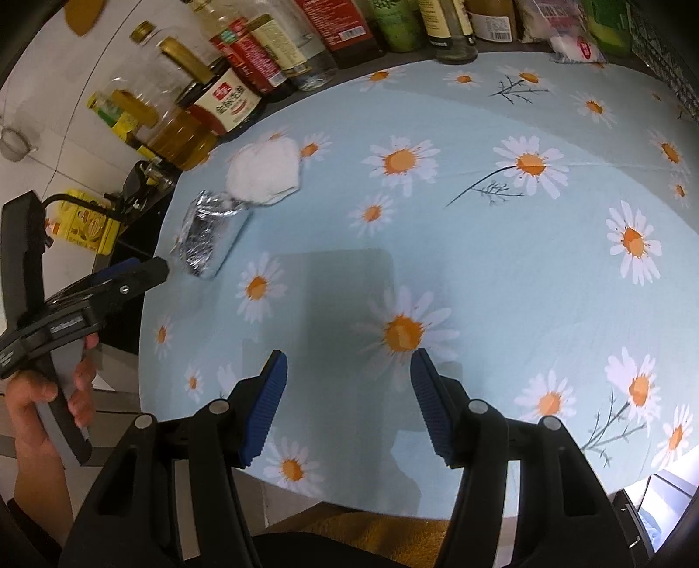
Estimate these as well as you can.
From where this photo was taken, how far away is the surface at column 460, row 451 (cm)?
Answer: About 6.2cm.
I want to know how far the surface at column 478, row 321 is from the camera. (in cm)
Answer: About 14.3cm.
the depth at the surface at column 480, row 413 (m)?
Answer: About 0.070m.
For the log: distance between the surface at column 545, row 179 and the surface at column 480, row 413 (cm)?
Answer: About 16.9cm.
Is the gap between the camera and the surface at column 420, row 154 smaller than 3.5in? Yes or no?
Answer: No.
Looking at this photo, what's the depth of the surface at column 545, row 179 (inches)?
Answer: About 5.5in.
